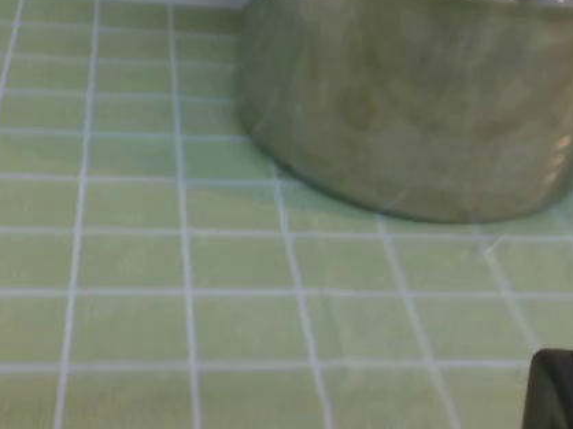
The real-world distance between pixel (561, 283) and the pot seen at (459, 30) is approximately 13.4 cm.
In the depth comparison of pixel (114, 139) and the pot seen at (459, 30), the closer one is the pot seen at (459, 30).
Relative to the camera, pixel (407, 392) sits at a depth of 32.9 cm.
